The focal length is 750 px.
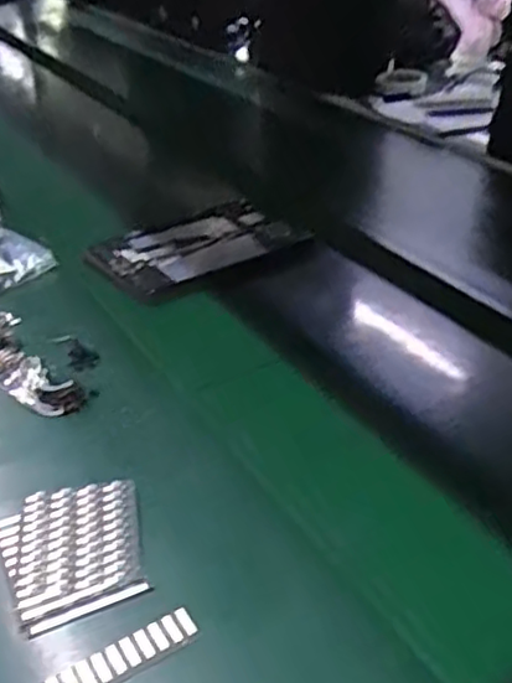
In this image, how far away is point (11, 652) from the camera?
1.494 ft

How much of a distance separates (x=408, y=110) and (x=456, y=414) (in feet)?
2.448

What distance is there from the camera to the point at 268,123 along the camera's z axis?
61.07 inches

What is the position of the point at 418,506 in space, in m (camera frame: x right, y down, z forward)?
(0.118, 0.121, 0.544)

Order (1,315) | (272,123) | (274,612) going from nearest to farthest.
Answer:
(274,612), (1,315), (272,123)

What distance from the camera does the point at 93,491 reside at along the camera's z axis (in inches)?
22.40

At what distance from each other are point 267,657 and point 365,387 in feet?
1.431

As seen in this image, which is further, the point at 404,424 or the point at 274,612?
the point at 404,424

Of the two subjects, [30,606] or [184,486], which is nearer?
[30,606]

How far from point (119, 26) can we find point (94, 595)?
6.149ft

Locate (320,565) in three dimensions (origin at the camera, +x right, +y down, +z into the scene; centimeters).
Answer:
(4.4, 15.4, 50.5)

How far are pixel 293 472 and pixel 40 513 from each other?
0.198m

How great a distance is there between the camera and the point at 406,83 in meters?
1.487

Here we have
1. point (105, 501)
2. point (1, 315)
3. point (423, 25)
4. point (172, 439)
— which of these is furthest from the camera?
point (423, 25)

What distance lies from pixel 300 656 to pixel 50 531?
20.9 centimetres

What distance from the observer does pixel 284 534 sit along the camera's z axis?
52.9 cm

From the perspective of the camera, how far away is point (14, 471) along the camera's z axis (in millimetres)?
596

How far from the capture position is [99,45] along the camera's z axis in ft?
5.797

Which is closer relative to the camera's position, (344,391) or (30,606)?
(30,606)

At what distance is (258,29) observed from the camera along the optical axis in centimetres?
188.4

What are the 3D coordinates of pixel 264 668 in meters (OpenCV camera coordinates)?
(0.006, 0.202, 0.445)

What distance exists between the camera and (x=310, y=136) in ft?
5.261

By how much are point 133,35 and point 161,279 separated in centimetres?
140.0
